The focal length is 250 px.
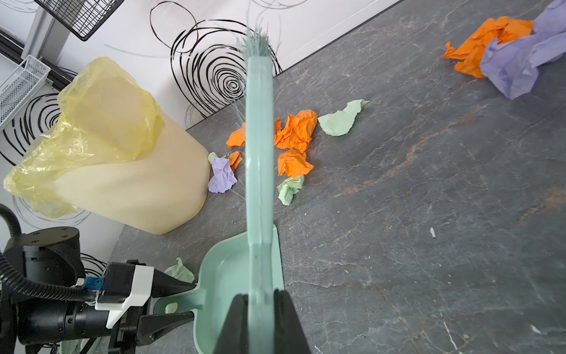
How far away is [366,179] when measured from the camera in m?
0.311

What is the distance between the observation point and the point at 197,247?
44.5 centimetres

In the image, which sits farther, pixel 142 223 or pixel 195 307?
pixel 142 223

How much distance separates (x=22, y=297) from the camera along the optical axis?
0.836ft

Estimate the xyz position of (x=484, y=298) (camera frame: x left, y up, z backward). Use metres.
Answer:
(-0.152, -0.086, -0.208)

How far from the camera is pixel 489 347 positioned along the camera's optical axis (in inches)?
7.67

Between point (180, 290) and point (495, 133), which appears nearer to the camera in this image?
point (495, 133)

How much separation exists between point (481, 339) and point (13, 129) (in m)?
0.966

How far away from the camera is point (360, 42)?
445 mm

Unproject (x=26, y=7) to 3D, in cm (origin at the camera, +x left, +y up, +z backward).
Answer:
(62.0, 38.6, -51.7)

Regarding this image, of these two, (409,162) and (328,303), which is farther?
(409,162)

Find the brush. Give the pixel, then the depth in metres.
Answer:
(259, 144), 0.086 metres

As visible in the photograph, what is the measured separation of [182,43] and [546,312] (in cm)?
70.9

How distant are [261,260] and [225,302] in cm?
30.4

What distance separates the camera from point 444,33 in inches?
13.62

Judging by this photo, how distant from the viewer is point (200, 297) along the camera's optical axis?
1.136 feet

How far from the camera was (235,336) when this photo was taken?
2.79 inches

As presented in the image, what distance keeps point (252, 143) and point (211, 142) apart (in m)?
0.558
